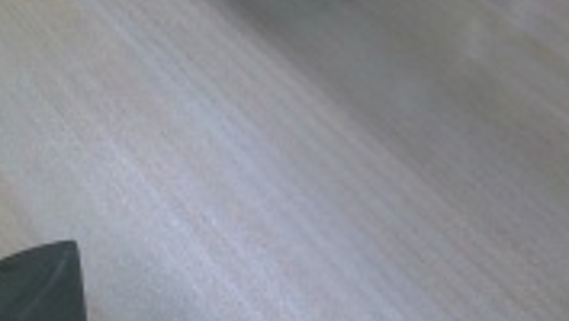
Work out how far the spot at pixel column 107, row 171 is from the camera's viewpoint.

12.2 cm.

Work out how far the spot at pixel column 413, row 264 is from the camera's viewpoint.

11.0 cm.

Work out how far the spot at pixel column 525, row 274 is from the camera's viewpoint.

10.8 cm.

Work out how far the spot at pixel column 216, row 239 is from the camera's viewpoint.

11.4 cm.

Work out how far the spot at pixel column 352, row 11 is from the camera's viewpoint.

14.1 cm.

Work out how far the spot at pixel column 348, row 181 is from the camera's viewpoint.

11.9 cm.

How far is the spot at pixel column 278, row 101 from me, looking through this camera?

12.9 cm.

